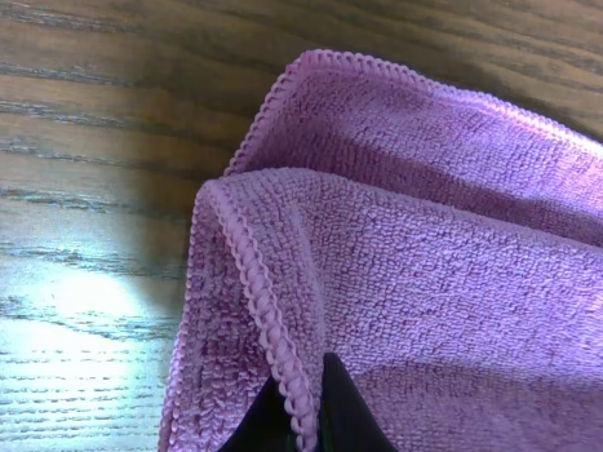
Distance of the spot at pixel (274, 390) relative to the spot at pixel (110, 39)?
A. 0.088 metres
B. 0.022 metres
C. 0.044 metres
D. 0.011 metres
A

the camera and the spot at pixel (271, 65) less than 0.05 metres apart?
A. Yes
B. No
B

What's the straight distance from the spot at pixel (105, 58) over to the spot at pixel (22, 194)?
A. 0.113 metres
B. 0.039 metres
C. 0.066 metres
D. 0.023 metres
B

